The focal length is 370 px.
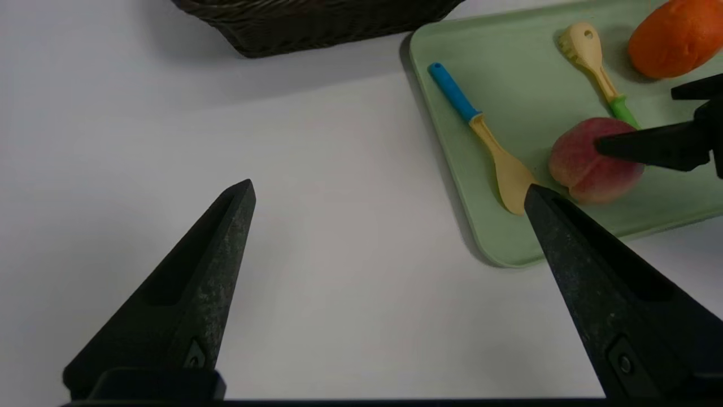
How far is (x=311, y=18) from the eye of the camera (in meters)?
0.323

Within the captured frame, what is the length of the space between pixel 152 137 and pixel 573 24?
1.487 ft

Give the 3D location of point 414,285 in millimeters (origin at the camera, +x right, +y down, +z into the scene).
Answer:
(46, 69, 317)

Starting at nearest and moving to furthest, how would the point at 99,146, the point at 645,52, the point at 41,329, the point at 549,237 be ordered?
the point at 549,237 < the point at 41,329 < the point at 99,146 < the point at 645,52

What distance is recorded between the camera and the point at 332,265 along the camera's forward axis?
318mm

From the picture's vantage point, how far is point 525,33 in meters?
0.410

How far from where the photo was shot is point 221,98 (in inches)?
14.22

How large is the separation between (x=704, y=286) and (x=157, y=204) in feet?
1.658

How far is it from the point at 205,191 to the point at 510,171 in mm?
282

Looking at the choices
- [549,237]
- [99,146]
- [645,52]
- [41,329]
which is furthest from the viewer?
[645,52]

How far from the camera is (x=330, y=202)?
335 mm

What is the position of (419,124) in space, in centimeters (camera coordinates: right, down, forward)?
(5.9, -8.2, 36.7)

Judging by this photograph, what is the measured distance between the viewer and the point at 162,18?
387 millimetres

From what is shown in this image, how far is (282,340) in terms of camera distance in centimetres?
29.6

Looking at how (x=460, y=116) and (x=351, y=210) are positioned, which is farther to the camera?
(x=460, y=116)

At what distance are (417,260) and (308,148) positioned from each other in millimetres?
146

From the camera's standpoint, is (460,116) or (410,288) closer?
(410,288)

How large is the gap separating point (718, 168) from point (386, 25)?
0.296 metres

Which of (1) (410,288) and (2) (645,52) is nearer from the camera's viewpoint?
(1) (410,288)

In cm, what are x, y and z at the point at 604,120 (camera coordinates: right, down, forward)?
(20.8, -7.3, 30.9)

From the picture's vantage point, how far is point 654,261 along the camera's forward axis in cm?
33.8

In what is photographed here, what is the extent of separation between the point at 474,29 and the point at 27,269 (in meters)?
0.487

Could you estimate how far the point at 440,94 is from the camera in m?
0.376
